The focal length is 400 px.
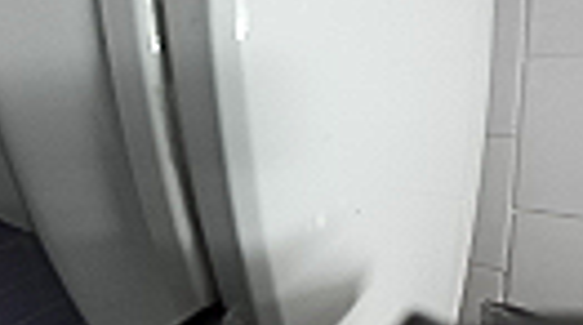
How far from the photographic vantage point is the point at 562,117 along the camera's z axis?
16.19 inches

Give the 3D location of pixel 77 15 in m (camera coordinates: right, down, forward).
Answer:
(-0.059, -0.041, 0.109)

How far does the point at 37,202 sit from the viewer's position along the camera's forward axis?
0.446ft

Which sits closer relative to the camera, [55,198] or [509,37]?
[55,198]

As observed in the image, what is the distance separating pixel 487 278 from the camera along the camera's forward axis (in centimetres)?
48.7

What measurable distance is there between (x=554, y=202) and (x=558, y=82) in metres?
0.13

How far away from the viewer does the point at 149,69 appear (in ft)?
0.33

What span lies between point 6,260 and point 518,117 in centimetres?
60.8

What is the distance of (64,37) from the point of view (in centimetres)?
11.2

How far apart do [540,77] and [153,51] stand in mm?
431

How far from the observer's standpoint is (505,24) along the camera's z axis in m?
0.42

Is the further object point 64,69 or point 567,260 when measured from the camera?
point 567,260

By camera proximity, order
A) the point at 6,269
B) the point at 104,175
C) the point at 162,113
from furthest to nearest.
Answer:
the point at 6,269 > the point at 104,175 > the point at 162,113

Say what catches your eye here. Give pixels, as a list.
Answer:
- lid (358, 109)

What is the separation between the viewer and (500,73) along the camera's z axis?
435mm

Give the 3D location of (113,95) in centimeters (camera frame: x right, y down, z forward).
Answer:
(-5.0, -1.9, 11.1)

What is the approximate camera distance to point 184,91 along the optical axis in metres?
0.10
